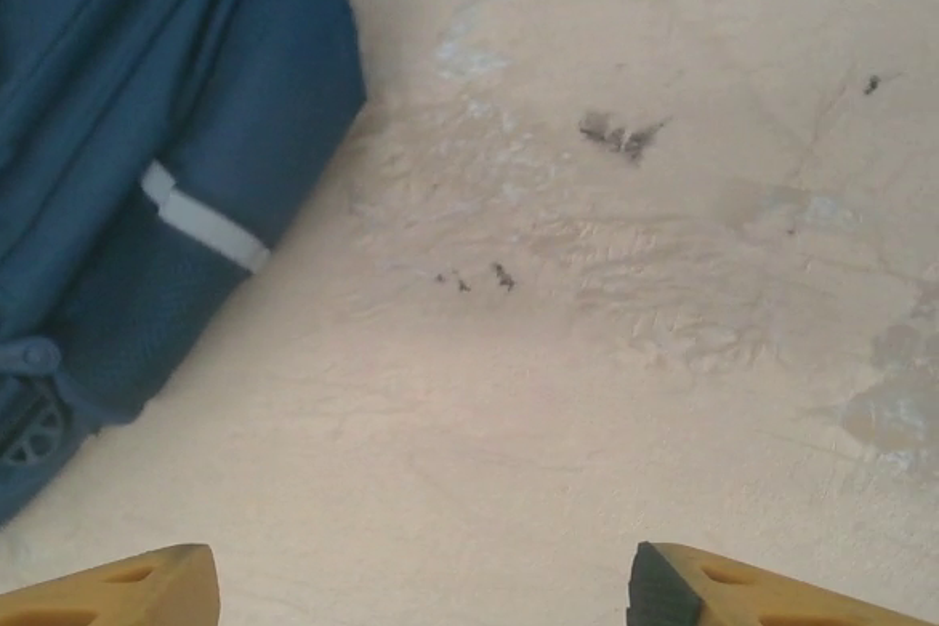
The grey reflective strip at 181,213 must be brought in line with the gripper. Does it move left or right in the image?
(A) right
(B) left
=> A
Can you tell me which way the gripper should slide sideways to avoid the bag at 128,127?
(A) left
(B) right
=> B
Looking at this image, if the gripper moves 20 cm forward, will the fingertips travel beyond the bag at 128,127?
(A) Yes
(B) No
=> A
